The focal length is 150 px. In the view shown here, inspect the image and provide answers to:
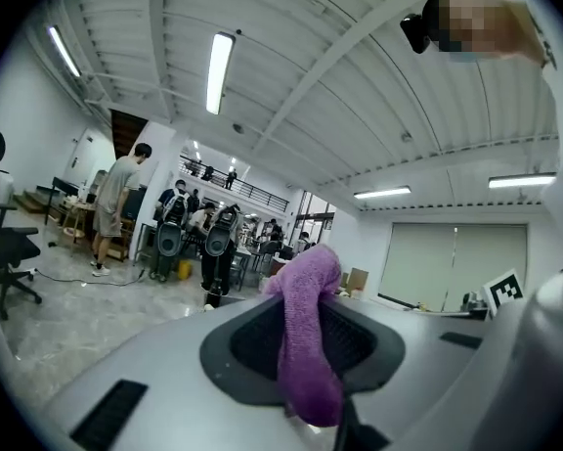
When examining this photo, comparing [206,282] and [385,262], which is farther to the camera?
[385,262]

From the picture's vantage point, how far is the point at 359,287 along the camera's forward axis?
367.3 cm

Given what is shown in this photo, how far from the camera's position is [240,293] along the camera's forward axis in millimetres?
2657

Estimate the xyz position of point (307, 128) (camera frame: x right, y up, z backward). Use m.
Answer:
(0.373, 1.477, -1.985)

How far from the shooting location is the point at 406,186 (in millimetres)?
1938

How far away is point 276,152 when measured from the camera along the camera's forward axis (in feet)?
9.47

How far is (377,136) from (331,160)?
104.1cm

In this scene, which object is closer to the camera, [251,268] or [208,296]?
[208,296]

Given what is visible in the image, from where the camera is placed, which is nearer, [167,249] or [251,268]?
[167,249]

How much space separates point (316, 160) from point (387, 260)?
3.26 meters

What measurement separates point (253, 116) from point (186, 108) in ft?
4.56

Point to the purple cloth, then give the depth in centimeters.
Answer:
(308, 345), 8.0 centimeters

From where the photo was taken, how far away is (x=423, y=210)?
2.78 meters

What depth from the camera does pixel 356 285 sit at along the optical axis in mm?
3762

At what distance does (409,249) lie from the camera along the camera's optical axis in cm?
301.8

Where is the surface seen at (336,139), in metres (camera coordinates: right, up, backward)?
(0.833, 1.334, -1.988)

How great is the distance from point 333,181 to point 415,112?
2.37 metres

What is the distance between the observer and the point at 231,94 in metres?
1.65
